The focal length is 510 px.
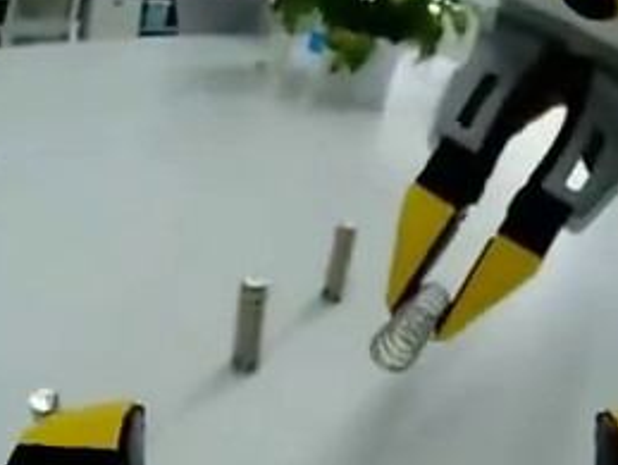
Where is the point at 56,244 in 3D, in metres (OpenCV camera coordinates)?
(-0.189, 0.013, 0.344)

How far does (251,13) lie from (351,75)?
69.0 centimetres

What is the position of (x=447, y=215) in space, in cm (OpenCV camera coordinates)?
(5.1, -0.6, 18.2)

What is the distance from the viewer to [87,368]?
24.9cm

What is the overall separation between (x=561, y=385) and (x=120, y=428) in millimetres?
281

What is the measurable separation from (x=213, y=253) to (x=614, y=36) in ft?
0.995

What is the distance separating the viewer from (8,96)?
62.9 centimetres

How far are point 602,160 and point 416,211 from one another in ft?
0.243

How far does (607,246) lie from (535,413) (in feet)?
1.021

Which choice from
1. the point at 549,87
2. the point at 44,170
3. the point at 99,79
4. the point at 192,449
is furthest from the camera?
the point at 99,79

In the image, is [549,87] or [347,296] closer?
[549,87]

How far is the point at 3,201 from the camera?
0.378m

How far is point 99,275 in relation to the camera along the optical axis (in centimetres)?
32.2

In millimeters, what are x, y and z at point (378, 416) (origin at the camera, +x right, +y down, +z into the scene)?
(34, 98, 255)

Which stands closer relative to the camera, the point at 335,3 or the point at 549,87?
the point at 549,87

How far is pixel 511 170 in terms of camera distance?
67.7 cm

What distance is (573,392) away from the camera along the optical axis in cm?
27.9

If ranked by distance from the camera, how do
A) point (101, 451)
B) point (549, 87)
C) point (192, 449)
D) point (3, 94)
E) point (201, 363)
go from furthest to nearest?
point (3, 94)
point (201, 363)
point (192, 449)
point (549, 87)
point (101, 451)

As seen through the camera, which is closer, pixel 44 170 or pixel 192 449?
pixel 192 449

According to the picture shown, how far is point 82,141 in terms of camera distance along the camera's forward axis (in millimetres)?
523

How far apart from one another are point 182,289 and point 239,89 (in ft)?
1.959

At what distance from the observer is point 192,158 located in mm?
535

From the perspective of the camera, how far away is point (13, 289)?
28.8cm
